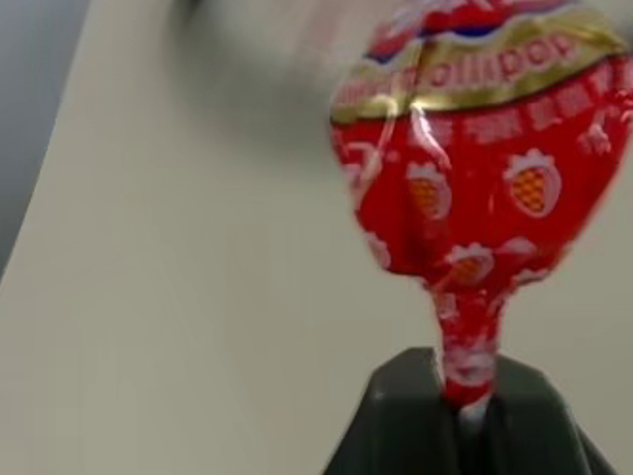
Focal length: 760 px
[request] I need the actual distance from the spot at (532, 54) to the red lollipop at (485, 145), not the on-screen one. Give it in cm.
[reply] 1.1 centimetres
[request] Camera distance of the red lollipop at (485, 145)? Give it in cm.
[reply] 7.2 centimetres
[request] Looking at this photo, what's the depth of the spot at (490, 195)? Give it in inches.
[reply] 2.8 inches
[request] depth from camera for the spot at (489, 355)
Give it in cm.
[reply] 7.5 centimetres
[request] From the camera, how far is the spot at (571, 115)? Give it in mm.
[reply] 72 millimetres
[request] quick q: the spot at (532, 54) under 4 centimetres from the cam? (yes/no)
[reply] no
